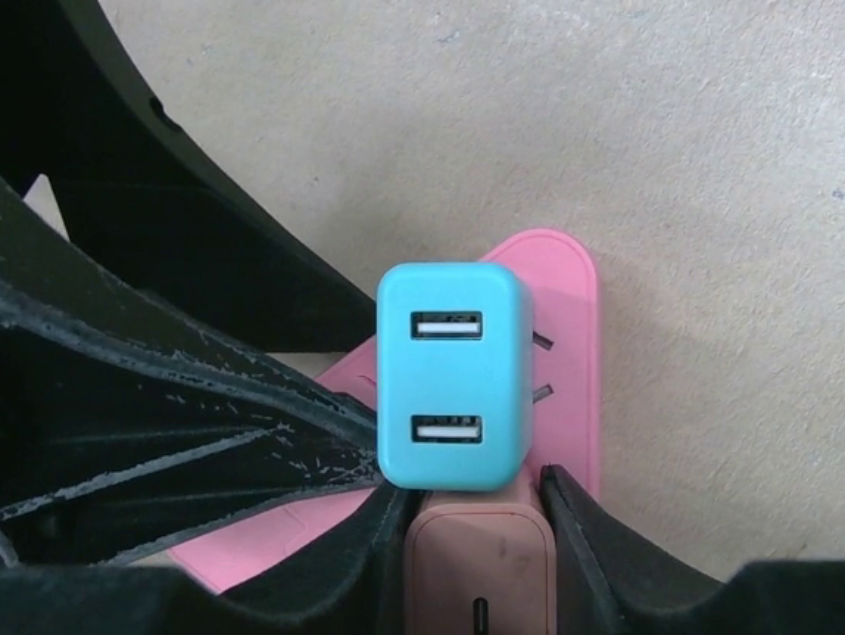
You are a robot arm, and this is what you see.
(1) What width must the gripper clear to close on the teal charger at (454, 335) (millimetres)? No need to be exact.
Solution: About 26 mm
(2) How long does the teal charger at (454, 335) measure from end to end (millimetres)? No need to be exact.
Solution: About 39 mm
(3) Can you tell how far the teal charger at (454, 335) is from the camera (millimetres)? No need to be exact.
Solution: About 109 mm
